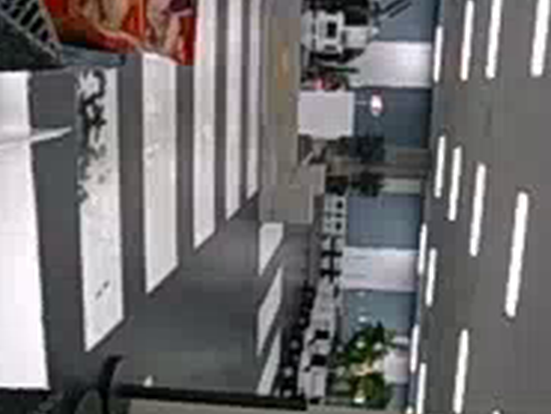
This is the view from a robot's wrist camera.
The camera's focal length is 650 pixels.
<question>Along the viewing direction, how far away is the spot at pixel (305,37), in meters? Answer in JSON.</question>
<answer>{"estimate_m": 8.97}</answer>
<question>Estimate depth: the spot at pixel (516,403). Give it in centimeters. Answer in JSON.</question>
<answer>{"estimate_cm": 599}</answer>
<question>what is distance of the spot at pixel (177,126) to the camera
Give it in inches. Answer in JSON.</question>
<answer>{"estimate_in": 146}</answer>
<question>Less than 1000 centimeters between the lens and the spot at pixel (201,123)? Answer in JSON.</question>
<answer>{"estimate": true}</answer>
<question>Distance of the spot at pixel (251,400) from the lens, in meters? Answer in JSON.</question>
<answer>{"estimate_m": 2.84}</answer>
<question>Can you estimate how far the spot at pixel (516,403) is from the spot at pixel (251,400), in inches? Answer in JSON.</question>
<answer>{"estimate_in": 161}</answer>
